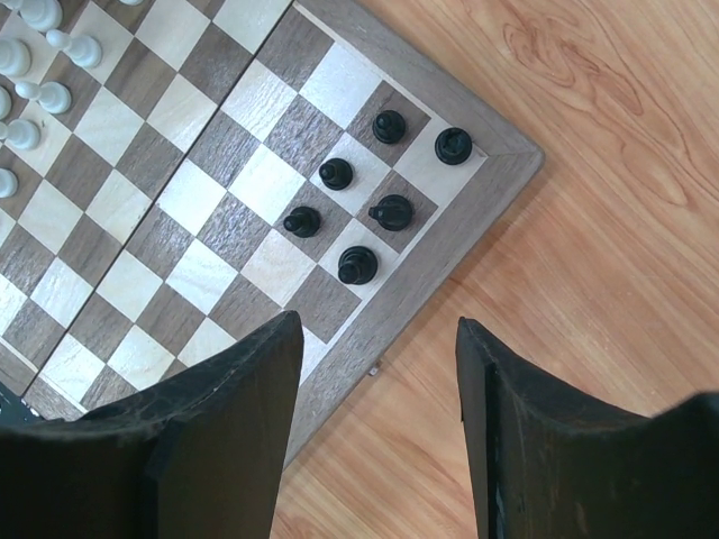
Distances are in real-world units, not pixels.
distance point (622, 304) and point (574, 164)
Best guess: 8 centimetres.
what depth is point (574, 164) at
That's 24 centimetres.
Could you estimate how far point (216, 327) is from the camera?
I'd say 27 centimetres.
Point (374, 419) and point (471, 131): which one is nearer to the camera?
Point (471, 131) is the nearer one.
what depth is point (571, 197) at
I'd say 24 centimetres.
Under 10 centimetres from the camera, point (622, 304)?
no
In this picture, how far from the camera is point (309, 186)?
It's 25 centimetres away.
I want to know how far point (471, 131) is from point (216, 327).
It's about 17 centimetres.
